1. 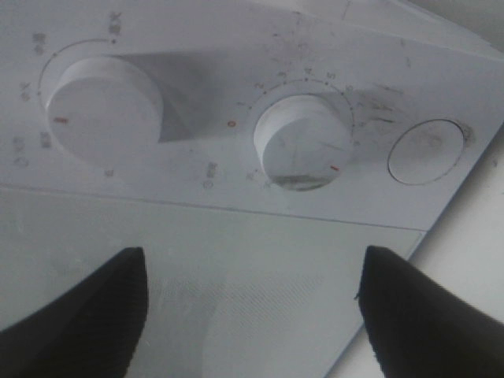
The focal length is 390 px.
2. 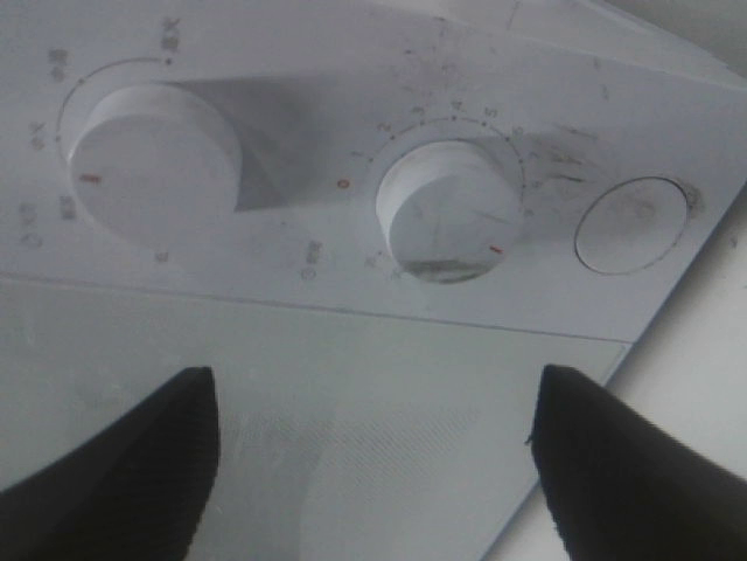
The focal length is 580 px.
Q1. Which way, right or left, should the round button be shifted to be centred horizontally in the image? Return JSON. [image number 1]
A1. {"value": "left"}

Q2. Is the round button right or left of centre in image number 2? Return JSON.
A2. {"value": "right"}

